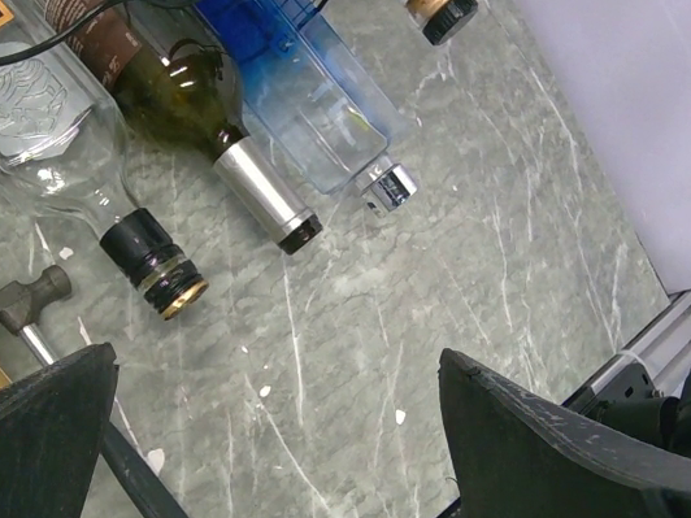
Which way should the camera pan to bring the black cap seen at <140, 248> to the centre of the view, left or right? Left.
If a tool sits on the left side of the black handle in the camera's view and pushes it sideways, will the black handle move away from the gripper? No.
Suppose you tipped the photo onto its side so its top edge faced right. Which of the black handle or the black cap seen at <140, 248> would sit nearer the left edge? The black handle.
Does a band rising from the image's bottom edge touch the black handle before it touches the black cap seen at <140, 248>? Yes.
